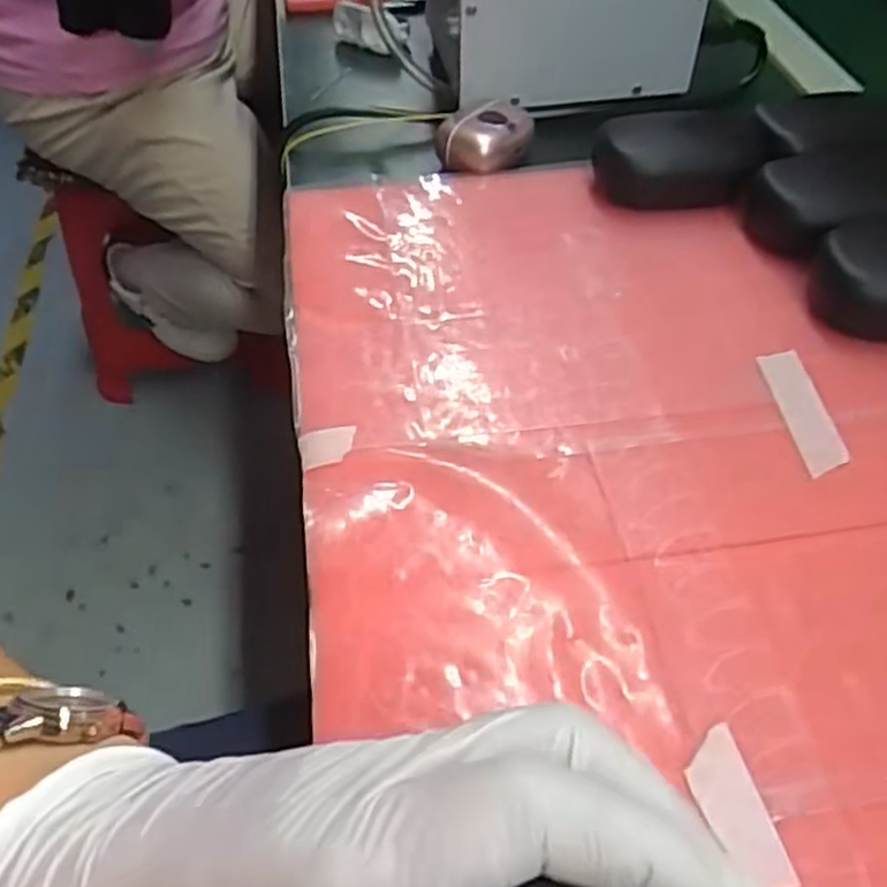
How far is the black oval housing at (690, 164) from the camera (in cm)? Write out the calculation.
Edge pixels: (592, 164), (768, 154)
True span ~ 9.7 cm
Span in the image = sqrt((768 - 592)**2 + (164 - 154)**2) = 176 px
Focal length ~ 820 px
Distance from the camera = focal length * true span / span in the image = 820 * 9.7 / 176 = 45.2 cm
